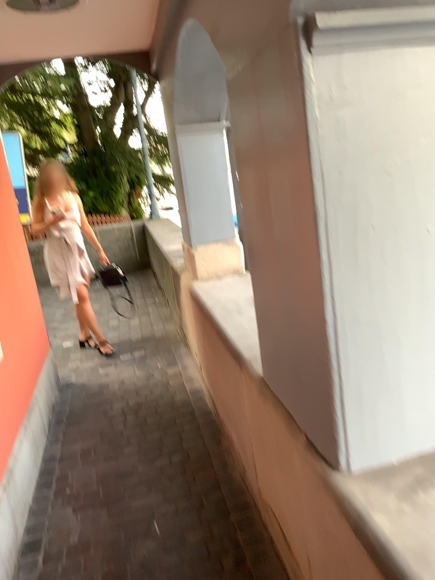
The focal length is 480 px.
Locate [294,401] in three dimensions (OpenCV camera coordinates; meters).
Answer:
(0.21, 0.31, 1.32)

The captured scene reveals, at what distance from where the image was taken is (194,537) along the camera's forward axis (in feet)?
6.36

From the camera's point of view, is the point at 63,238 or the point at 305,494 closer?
the point at 305,494

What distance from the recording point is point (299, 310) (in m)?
1.15

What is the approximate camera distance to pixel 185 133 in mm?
2951

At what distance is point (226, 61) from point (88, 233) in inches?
122

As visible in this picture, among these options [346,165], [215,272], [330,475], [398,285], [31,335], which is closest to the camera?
[346,165]

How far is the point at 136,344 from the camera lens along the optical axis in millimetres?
4219

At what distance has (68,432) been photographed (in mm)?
2863

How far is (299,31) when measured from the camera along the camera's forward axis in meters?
0.86

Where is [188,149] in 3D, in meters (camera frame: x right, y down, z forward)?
(-0.19, -0.86, 2.99)

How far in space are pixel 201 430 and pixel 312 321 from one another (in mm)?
1794

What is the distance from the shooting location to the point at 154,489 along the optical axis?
2.26 meters

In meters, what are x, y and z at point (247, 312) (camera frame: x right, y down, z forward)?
(0.13, 0.11, 2.22)

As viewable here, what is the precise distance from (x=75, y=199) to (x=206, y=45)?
2.13 m

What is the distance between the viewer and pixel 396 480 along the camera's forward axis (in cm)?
106

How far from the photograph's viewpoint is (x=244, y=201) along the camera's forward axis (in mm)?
1421

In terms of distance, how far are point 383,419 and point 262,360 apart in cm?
51

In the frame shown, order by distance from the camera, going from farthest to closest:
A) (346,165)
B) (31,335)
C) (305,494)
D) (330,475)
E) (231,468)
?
(31,335) → (231,468) → (305,494) → (330,475) → (346,165)

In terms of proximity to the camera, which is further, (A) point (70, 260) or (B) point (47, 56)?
(A) point (70, 260)

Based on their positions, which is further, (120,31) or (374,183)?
(120,31)

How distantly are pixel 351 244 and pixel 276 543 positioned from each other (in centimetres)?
125

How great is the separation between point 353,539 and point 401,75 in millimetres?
911
